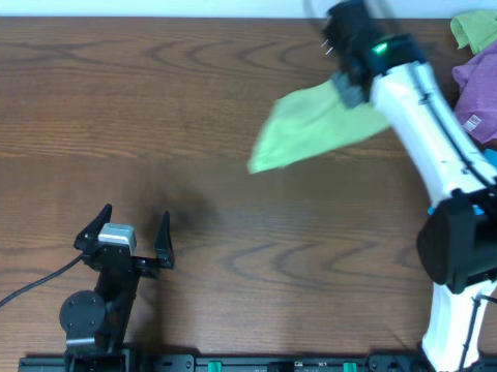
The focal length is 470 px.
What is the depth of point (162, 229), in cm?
71.3
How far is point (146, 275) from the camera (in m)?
0.72
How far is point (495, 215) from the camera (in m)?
0.53
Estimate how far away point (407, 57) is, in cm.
56.1
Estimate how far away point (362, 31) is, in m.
0.62
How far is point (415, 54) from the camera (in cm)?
56.2
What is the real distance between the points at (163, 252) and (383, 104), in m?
0.37
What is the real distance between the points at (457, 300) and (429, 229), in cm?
10.1
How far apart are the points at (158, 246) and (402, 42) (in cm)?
43.2
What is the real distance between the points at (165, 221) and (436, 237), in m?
0.40
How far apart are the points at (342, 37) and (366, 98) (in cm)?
13.4
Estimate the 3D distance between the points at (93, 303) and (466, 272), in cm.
44.1
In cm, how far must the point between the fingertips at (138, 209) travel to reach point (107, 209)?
4.7
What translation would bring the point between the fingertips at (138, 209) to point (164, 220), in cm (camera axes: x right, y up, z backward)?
4.5, -1.6, 2.0
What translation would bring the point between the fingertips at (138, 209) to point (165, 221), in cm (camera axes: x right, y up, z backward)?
4.7, -1.8, 2.2
